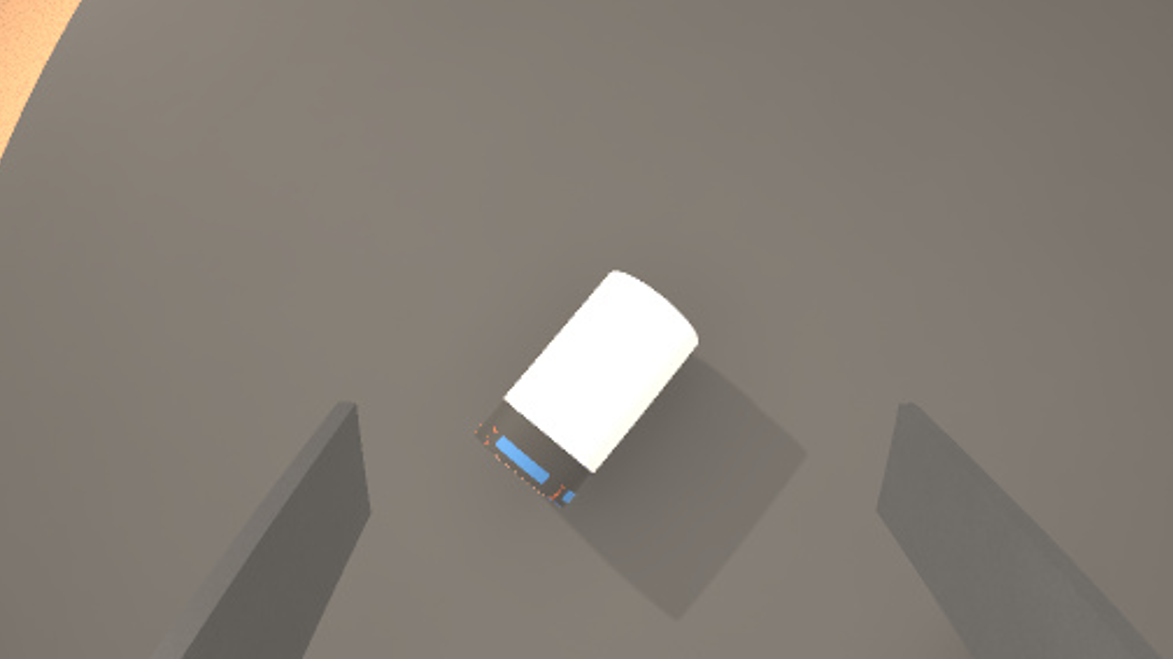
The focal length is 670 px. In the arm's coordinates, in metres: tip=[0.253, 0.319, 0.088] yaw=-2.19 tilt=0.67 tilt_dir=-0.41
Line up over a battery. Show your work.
Battery: at (589, 387)
Where the gripper would land if lowered straight down: (656, 504)
Error right in the image ≈ -0.015 m
Error up in the image ≈ 0.028 m
Image right, in the arm's axes = (cos(yaw), sin(yaw)) = (cos(-2.19), sin(-2.19)) = (-0.580, -0.814)
Image up, in the arm's axes = (-sin(yaw), cos(yaw)) = (0.814, -0.580)
Move = error right * image right + error up * image up = -0.015 * (-0.580, -0.814) + 0.028 * (0.814, -0.580) = (0.031, -0.004) m
New position = tip + move = (0.253, 0.319) + (0.031, -0.004) = (0.284, 0.315) m
Length of the move = sqrt(0.031^2 + (-0.004)^2) = 0.031 m
Already lined up (within 0.02 m)? 0.031 >= 0.02, so no
